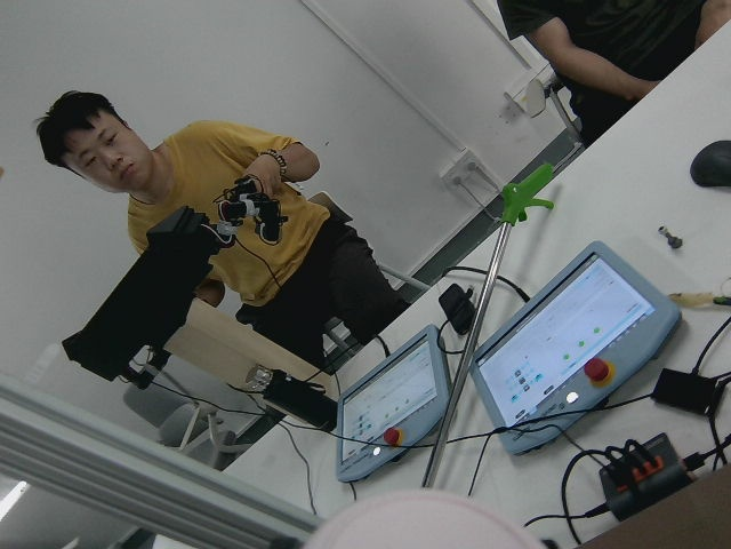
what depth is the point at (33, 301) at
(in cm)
256.9cm
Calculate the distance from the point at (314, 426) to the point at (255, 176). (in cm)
61.6cm
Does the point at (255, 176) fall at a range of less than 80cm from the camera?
No
